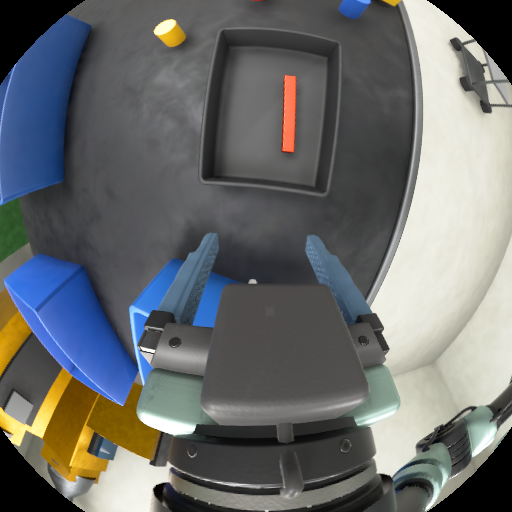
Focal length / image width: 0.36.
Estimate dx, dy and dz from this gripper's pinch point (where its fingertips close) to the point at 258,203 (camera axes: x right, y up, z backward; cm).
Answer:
(-0.2, 7.4, -13.1)

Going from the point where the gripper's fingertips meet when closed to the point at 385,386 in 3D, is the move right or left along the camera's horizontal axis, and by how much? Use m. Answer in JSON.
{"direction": "right", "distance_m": 0.034}

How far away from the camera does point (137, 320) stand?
0.764 feet

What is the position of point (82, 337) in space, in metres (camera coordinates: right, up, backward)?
(-0.529, -0.248, -0.348)

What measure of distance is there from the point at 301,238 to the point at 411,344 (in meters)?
3.076

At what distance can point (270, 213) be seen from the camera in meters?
0.306

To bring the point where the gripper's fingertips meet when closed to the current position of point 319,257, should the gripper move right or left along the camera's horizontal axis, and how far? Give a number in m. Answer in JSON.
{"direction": "right", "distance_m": 0.041}

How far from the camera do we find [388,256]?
12.51 inches

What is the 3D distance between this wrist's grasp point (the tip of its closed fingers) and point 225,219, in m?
0.165

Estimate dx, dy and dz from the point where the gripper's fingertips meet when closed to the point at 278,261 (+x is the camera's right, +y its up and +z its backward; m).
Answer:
(0.036, -0.023, -0.179)

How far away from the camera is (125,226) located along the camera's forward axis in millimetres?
325

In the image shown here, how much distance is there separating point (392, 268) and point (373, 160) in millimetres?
1459

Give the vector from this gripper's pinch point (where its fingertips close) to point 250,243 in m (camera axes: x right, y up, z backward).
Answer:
(-0.016, 0.010, -0.165)

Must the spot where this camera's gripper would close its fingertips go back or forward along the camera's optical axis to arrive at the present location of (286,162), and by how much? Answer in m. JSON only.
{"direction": "forward", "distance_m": 0.092}

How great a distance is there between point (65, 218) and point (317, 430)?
639 millimetres

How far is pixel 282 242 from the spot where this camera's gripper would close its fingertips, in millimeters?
167

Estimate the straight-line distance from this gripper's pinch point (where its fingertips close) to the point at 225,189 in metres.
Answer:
0.165

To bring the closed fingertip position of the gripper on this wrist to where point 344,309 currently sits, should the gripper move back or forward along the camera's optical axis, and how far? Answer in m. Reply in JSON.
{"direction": "back", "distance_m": 0.081}

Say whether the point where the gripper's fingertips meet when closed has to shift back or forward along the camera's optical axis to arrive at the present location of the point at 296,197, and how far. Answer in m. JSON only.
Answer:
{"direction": "forward", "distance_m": 0.122}

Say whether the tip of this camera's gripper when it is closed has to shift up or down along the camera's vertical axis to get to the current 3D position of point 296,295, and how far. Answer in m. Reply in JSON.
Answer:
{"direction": "down", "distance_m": 0.023}
